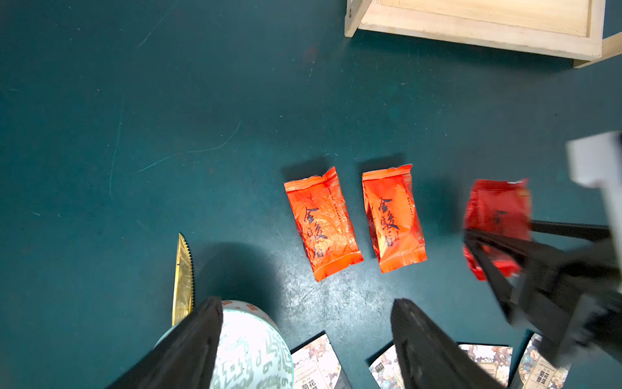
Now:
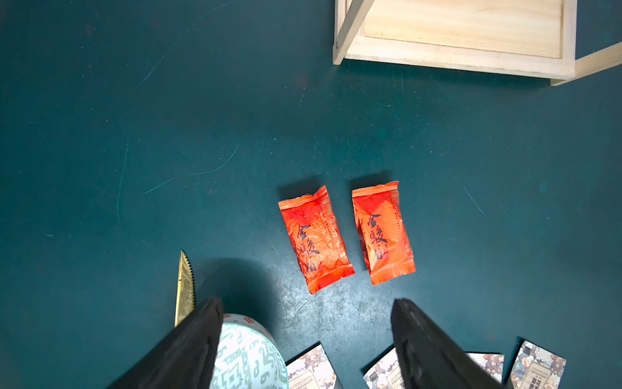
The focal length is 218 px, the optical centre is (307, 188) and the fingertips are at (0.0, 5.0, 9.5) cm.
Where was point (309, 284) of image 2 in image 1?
[315, 271]
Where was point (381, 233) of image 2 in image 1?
[393, 218]
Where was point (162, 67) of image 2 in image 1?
[159, 33]
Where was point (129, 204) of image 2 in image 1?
[123, 182]
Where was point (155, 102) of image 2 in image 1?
[151, 72]
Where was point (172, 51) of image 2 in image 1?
[170, 15]
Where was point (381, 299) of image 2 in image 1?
[389, 288]
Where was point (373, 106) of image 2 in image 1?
[386, 84]
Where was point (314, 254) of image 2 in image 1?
[322, 240]
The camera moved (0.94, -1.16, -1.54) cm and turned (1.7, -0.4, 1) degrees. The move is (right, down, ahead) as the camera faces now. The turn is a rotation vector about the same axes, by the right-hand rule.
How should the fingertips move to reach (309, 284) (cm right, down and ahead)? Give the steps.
Match in image 1: (315, 271)
Lens distortion: small
With the camera's turn undone = (315, 271) rotated by (-1.7, 0.4, -1) degrees = (318, 278)
Disparity in x = 318 − 309 = 9 px, too small to triangulate
Estimated depth ≈ 23.3 cm
Right of the camera ≈ 0.2 cm
Down from the camera ≈ 9.6 cm
Offset = (right, down, depth) − fingertips = (0.2, 9.6, 23.3) − (0.0, 5.0, 9.5) = (0.2, 4.6, 13.8) cm
Is that point where the fingertips would close? no
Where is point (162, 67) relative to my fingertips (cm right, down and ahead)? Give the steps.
Match in image 1: (159, 33)
Lens distortion: small
With the camera's turn undone = (159, 33) rotated by (-1.7, 0.4, -1) degrees = (162, 46)
Disparity in y = 46 − 67 = -21 px
Pixels from centre = 46 − 188 = -142 px
Depth = (focal length × move down − pixels from centre × move ahead) ÷ disparity = (218 × (-1.16) − (-142) × (-1.54)) ÷ (-21) = (-252.88 − 218.68) ÷ (-21) = -471.56 ÷ (-21) = 22.5 cm
Right of the camera ≈ -15.0 cm
Down from the camera ≈ -11.6 cm
Offset = (right, down, depth) − fingertips = (-15.0, -11.6, 22.5) − (0.0, 5.0, 9.5) = (-15.0, -16.6, 13.0) cm
Is that point where the fingertips would close? no
